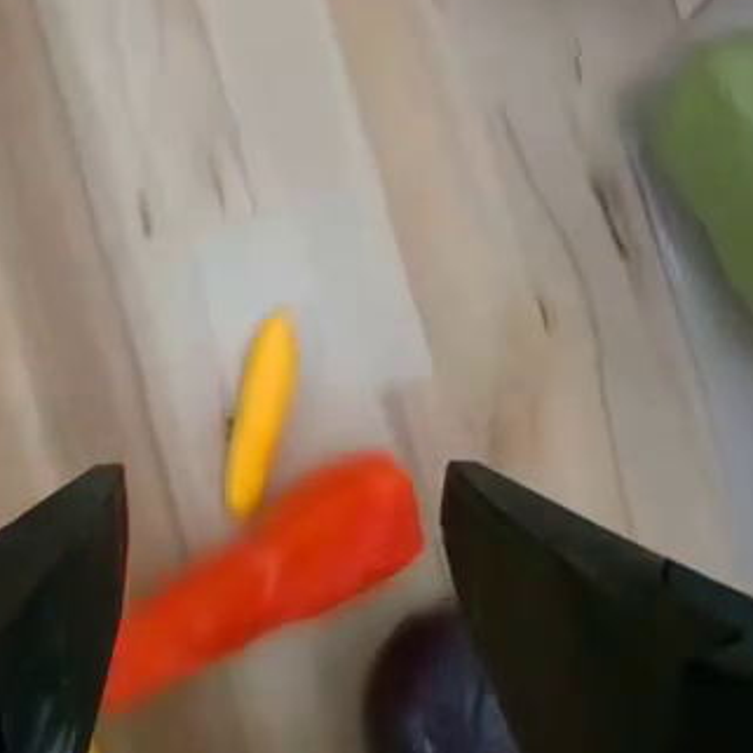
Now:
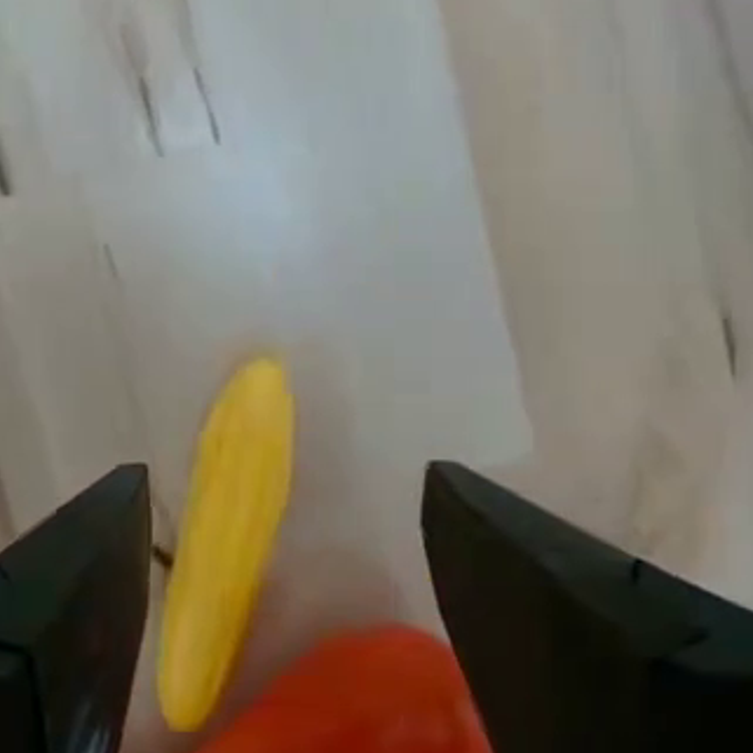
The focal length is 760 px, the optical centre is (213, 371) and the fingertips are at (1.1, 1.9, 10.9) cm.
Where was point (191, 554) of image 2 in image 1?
[244, 416]
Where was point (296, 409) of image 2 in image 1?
[297, 344]
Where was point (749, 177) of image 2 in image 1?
[544, 226]
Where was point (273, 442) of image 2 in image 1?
[285, 356]
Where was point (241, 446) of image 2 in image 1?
[269, 358]
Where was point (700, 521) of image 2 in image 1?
[538, 422]
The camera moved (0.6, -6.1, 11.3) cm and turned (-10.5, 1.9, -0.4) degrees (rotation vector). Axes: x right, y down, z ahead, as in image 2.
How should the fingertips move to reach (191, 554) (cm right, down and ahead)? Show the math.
Match in image 1: (244, 416)
Lens distortion: small
Without the rotation = (244, 416) rotated by (10.5, -1.9, 0.4) degrees = (219, 276)
Parallax in y = 276 - 554 = -278 px
Pixels from centre = 276 - 371 = -95 px
Depth = (focal length * move down - pixels from centre * move ahead) / parallax = (760 * (-6.1) - (-95) * 11.3) / (-278) = (-4636 - (-1073.5)) / (-278) = -3562.5 / (-278) = 12.8 cm
Right of the camera = (x - centre x) * depth / focal length = (191 - 213) * 12.8 / 760 = -0.4 cm
Down from the camera = (y - centre y) * depth / focal length = (554 - 371) * 12.8 / 760 = 3.1 cm
From the fingertips = (right, down, depth) - fingertips = (-0.4, 3.1, 12.8) - (1.1, 1.9, 10.9) = (-1.5, 1.2, 1.9) cm
Between the fingers? no
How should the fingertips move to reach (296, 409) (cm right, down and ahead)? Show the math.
Match in image 1: (297, 344)
Lens distortion: small
Without the rotation = (297, 344) rotated by (10.5, -1.9, 0.4) degrees = (274, 203)
Parallax in y = 203 - 409 = -206 px
Pixels from centre = 203 - 371 = -168 px
Depth = (focal length * move down - pixels from centre * move ahead) / parallax = (760 * (-6.1) - (-168) * 11.3) / (-206) = (-4636 - (-1898.4)) / (-206) = -2737.6 / (-206) = 13.3 cm
Right of the camera = (x - centre x) * depth / focal length = (296 - 213) * 13.3 / 760 = 1.5 cm
Down from the camera = (y - centre y) * depth / focal length = (409 - 371) * 13.3 / 760 = 0.7 cm
From the fingertips = (right, down, depth) - fingertips = (1.5, 0.7, 13.3) - (1.1, 1.9, 10.9) = (0.4, -1.2, 2.4) cm
Between the fingers? no
